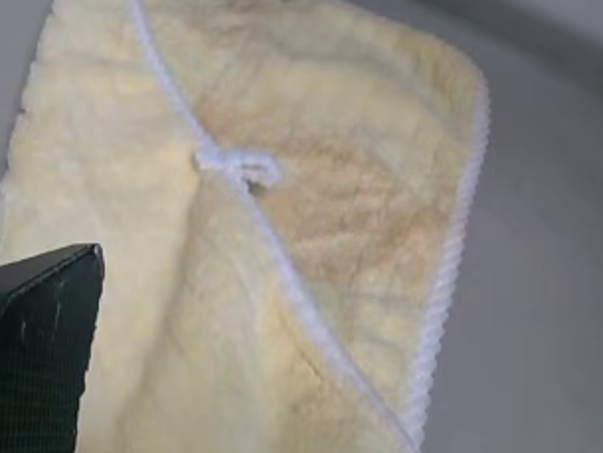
(1) Find the towel. Give the pixel, then the depth in centimetres. Not visible? Then just say not visible.
Solution: (269, 325), 23.3 centimeters
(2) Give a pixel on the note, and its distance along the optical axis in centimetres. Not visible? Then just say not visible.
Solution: not visible
(3) At what distance from the camera does the spot at pixel (295, 220) appear?
Solution: 27.4 centimeters
(4) What's the distance from my viewpoint to the spot at pixel (433, 228)?
Solution: 29.9 centimeters
